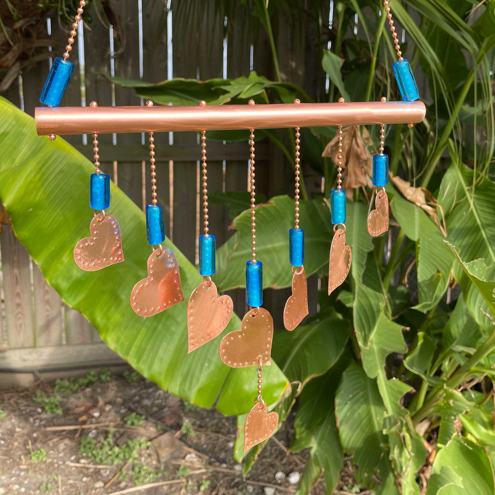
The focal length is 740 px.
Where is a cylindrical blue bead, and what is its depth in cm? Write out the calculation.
Location: (56, 82)
Edges: (47, 104), (65, 60)
Apparent span = sqrt((65 - 47)^2 + (104 - 60)^2) = 48 px
Real span: about 2.8 cm
Depth = focal length * real span / apparent span = 740 * 2.8 / 48 = 43.2 cm
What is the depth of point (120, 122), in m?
0.444
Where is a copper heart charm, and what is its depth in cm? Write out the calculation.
Location: (207, 315)
Edges: (191, 351), (215, 285)
Apparent span = sqrt((215 - 191)^2 + (351 - 285)^2) = 70 px
Real span: about 4.6 cm
Depth = focal length * real span / apparent span = 740 * 4.6 / 70 = 48.6 cm
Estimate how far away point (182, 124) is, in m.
0.454
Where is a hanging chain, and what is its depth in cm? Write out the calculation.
Location: (253, 194)
Edges: (252, 128), (253, 262)
Apparent span = sqrt((253 - 252)^2 + (262 - 128)^2) = 134 px
Real span: about 8.6 cm
Depth = focal length * real span / apparent span = 740 * 8.6 / 134 = 47.5 cm
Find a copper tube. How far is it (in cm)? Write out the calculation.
Location: (219, 116)
Edges: (37, 122), (423, 113)
Apparent span = sqrt((423 - 37)^2 + (122 - 113)^2) = 386 px
Real span: about 23.9 cm
Depth = focal length * real span / apparent span = 740 * 23.9 / 386 = 45.8 cm
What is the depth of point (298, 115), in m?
0.467
